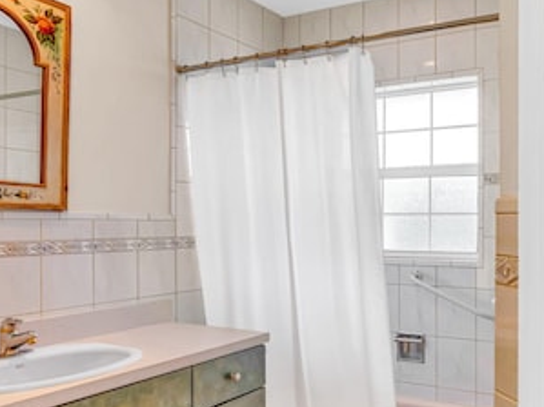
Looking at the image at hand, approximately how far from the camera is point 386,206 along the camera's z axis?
9.95 ft

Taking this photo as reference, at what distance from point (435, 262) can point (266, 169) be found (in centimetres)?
105

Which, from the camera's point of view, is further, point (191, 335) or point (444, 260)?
point (444, 260)

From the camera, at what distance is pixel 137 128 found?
248 centimetres

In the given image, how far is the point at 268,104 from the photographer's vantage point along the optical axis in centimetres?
228

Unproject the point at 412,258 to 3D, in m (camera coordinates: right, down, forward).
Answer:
(0.72, 0.29, 2.85)

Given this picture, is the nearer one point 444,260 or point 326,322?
point 326,322

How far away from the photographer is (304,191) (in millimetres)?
2167

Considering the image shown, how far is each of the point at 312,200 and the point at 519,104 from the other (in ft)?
4.64

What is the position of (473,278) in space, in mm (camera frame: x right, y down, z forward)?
(979, 366, 2630)

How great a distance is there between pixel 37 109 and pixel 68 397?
102cm

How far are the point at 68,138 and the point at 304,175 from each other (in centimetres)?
84

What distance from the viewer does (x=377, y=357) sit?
204cm

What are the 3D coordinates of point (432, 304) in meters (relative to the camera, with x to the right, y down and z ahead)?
(0.81, 0.51, 2.76)

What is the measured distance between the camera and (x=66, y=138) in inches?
86.2

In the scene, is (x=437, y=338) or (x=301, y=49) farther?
(x=437, y=338)

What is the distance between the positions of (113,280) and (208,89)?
863 millimetres

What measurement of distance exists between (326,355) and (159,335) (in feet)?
2.05

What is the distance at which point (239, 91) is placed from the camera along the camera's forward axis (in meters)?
2.39

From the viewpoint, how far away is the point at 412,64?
2852mm

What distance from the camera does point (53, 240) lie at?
214cm
